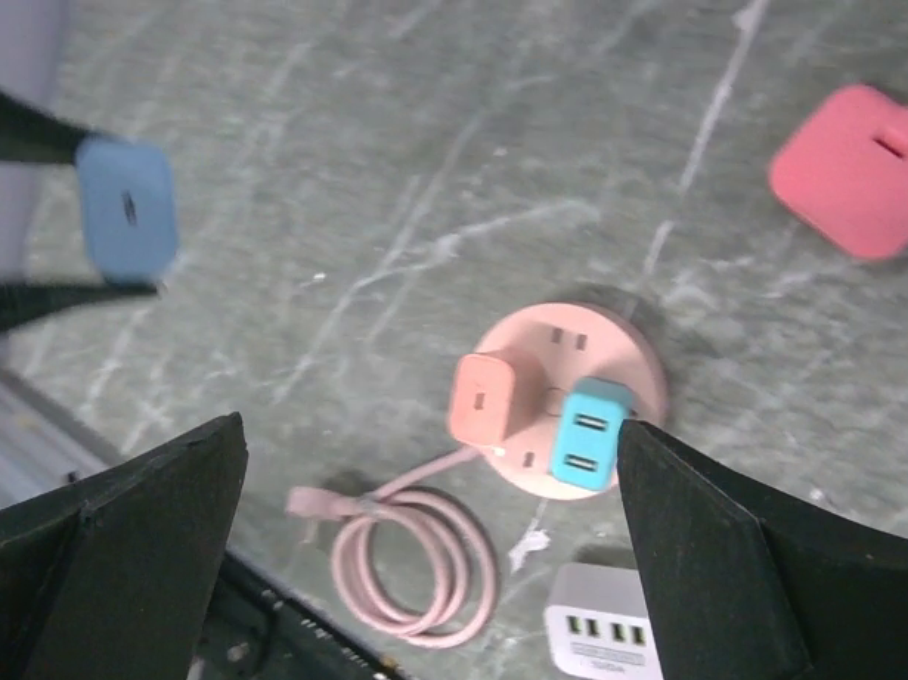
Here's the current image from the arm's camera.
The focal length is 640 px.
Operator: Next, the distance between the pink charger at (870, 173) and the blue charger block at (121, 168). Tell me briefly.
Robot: roughly 0.289 meters
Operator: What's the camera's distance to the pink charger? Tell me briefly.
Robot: About 0.268 meters.
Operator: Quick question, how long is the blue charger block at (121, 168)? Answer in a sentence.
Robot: I'd guess 0.045 meters.
